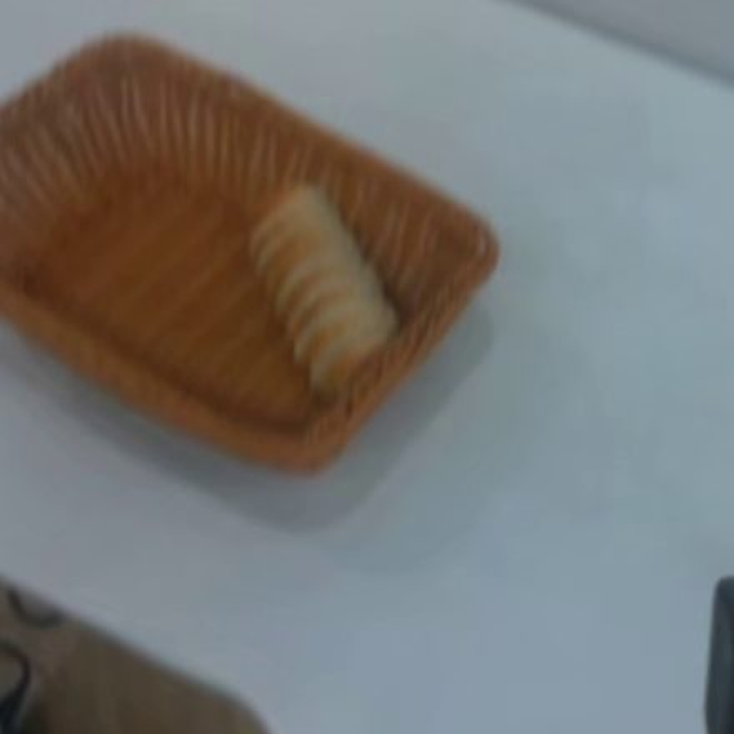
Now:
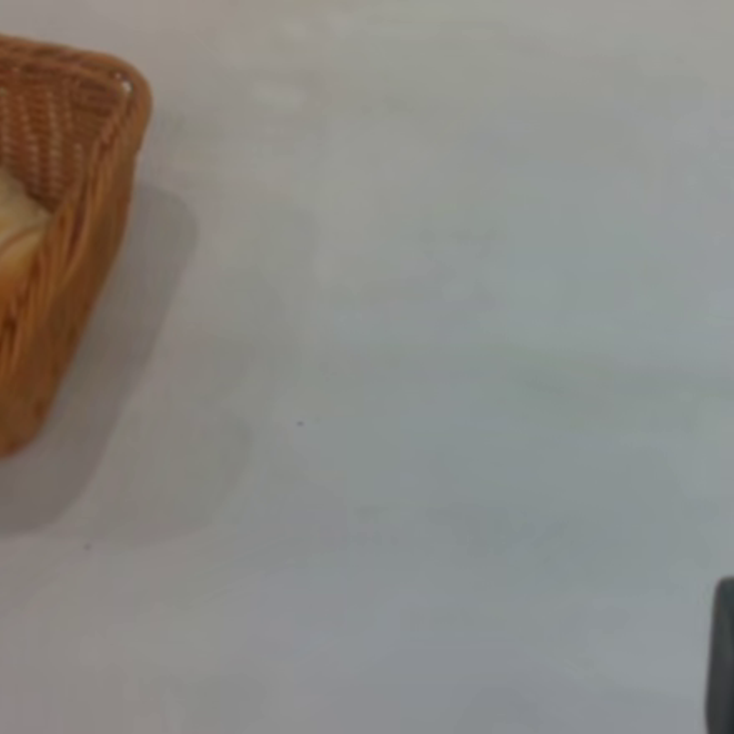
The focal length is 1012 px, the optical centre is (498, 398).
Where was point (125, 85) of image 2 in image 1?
[482, 244]
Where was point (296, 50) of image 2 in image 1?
[617, 214]
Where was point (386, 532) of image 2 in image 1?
[551, 649]
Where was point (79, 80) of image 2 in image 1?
[450, 225]
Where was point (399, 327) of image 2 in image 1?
[618, 482]
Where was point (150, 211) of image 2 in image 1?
[463, 318]
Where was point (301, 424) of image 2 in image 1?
[517, 535]
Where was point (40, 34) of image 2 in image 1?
[428, 141]
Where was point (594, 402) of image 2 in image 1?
out of view
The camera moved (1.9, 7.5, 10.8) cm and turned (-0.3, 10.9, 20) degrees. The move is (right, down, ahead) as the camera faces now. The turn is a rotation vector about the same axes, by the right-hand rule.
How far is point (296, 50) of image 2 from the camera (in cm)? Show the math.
In image 1: (617, 214)
Lens distortion: small
Without the rotation = (617, 214) rotated by (0.3, -10.9, -20) degrees = (356, 212)
Disparity in y = 212 − 50 = 162 px
Pixels from centre = 212 − 398 = -186 px
Depth = (focal length × move down − pixels from centre × move ahead) / disparity = (1012 × 7.5 − (-186) × 10.8) / 162 = (7590 − (-2008.8)) / 162 = 9598.8 / 162 = 59.3 cm
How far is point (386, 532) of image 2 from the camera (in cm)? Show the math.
In image 1: (551, 649)
Lens distortion: small
Without the rotation = (551, 649) rotated by (0.3, -10.9, -20) degrees = (444, 644)
Disparity in y = 644 − 532 = 112 px
Pixels from centre = 644 − 398 = 246 px
Depth = (focal length × move down − pixels from centre × move ahead) / disparity = (1012 × 7.5 − 246 × 10.8) / 112 = (7590 − 2656.8) / 112 = 4933.2 / 112 = 44.0 cm
